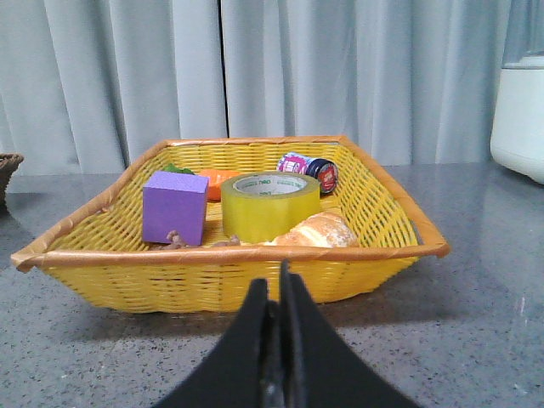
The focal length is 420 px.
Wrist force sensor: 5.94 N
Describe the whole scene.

A yellow basket with an orange-brown rim sits on a speckled grey surface, holding a purple block, a roll of yellow tape and several other items. Pale curtains hang behind it, and part of a rounded white object is visible at the right. The dark tips of the gripper reach in from the bottom.

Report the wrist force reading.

The wrist force sensor reads 5.94 N.

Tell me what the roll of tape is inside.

The roll of tape is in the yellow basket.

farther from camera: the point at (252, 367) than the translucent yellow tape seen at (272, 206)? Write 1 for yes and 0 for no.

0

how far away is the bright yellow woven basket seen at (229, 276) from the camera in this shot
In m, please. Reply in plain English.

The camera is 0.280 m from the bright yellow woven basket seen at (229, 276).

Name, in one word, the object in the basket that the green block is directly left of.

Tape, though the block is purple, not green.

